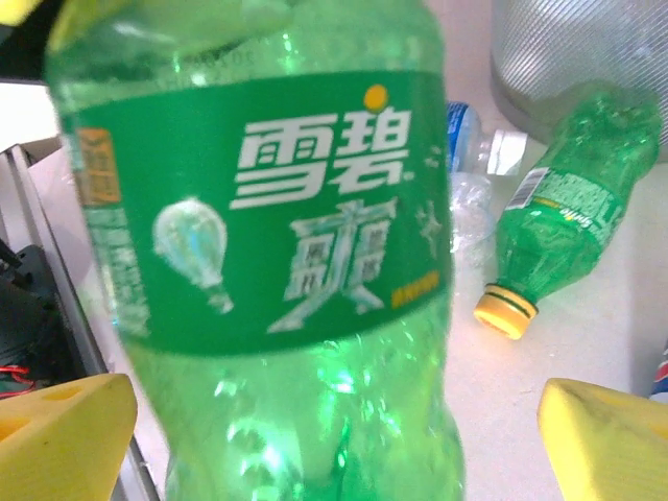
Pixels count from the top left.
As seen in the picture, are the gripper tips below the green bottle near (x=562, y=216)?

Yes.

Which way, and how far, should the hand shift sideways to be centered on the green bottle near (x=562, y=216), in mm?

About 124 mm right, I think.

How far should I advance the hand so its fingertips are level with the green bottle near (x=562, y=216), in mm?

I'd say 141 mm.

